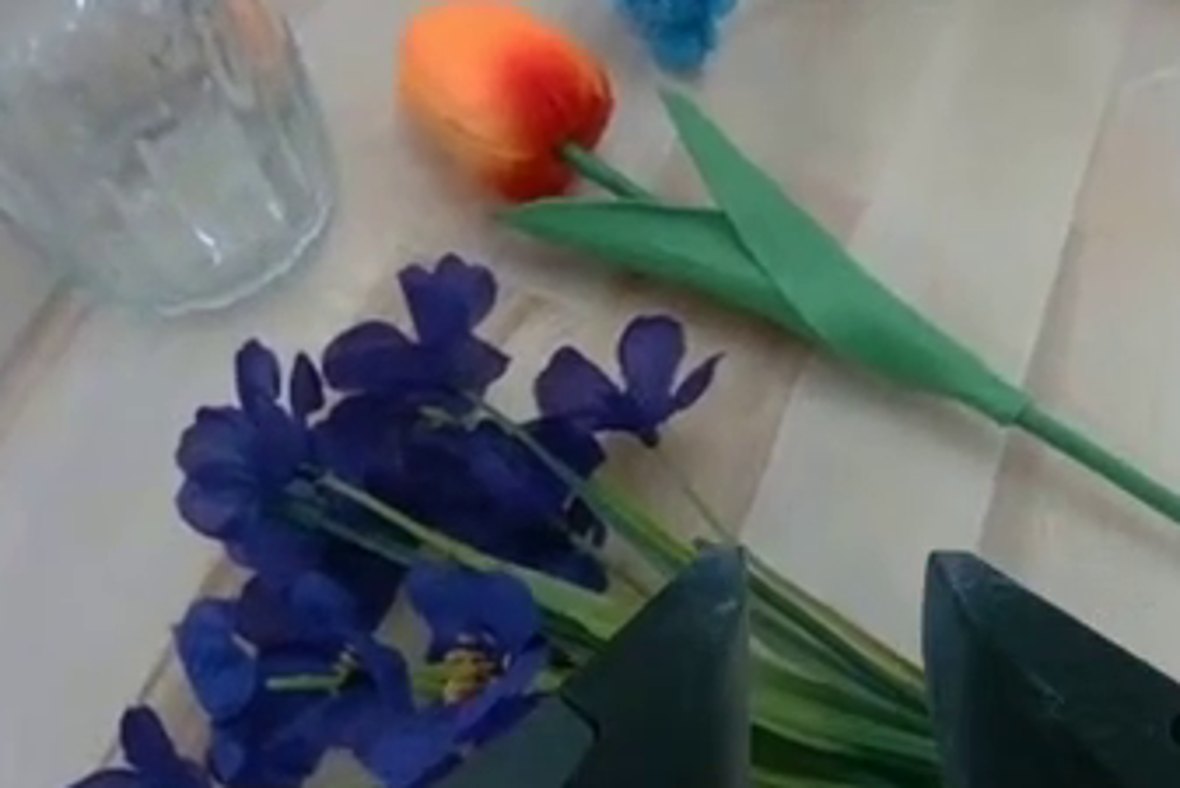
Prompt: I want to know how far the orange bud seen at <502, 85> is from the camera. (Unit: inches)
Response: 8.6 in

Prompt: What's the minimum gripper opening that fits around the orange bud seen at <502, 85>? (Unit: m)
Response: 0.042 m

